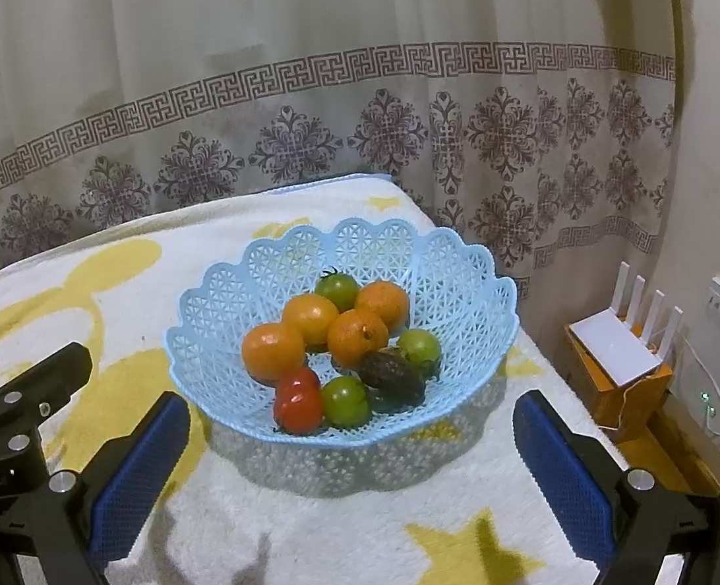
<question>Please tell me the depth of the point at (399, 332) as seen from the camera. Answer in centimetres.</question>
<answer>Approx. 29.0 cm</answer>
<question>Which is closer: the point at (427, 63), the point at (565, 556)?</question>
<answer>The point at (565, 556)</answer>
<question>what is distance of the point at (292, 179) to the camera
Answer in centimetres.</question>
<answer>Approx. 63.1 cm</answer>
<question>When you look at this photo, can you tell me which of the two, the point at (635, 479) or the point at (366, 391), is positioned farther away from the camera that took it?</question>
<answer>The point at (366, 391)</answer>
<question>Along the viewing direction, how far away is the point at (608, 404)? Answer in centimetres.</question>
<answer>Approx. 76.2 cm</answer>
